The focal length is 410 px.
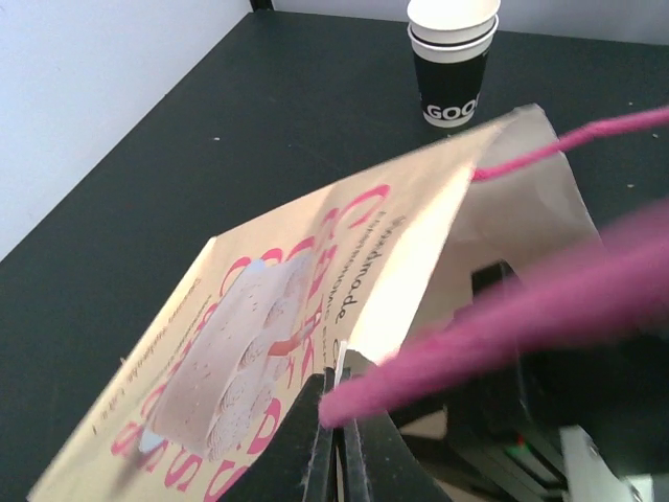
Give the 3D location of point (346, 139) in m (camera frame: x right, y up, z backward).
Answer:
(0.014, 0.142, -0.511)

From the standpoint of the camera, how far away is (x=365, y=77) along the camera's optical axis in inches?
22.59

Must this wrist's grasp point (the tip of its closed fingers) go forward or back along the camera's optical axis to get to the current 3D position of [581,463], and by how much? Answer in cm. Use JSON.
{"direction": "forward", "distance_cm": 2.4}

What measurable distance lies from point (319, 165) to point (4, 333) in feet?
1.318

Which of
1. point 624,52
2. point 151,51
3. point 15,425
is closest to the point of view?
point 15,425

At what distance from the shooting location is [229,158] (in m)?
0.535

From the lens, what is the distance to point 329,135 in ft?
1.707

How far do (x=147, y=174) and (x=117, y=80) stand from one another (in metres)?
0.171

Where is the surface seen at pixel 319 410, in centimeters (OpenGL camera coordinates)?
(-0.3, -2.7, -7.1)

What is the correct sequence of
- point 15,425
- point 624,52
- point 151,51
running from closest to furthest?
point 15,425 → point 624,52 → point 151,51

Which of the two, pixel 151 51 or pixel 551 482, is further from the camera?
pixel 151 51

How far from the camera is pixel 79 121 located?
22.42 inches

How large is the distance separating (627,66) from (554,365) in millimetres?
519

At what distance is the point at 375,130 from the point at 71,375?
431mm

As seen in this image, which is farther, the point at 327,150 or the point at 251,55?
the point at 251,55

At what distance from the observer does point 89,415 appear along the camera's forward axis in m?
0.370

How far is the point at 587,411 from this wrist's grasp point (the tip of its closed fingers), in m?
0.086

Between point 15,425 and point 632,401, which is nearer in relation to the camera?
point 632,401

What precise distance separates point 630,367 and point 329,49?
623 millimetres

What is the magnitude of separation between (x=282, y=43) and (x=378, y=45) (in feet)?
0.542

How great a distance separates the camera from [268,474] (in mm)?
53

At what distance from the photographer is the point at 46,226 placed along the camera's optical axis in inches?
20.96

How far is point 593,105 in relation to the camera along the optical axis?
464 millimetres

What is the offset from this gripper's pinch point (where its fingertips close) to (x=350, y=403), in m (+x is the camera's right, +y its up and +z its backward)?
(0.002, 0.007, 0.023)

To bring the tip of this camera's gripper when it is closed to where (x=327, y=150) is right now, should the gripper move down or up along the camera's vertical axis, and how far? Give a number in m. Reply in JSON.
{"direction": "up", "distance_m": 0.161}

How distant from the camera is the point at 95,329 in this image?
0.428 metres

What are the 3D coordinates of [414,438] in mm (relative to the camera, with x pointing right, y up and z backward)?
(31, -74, -162)
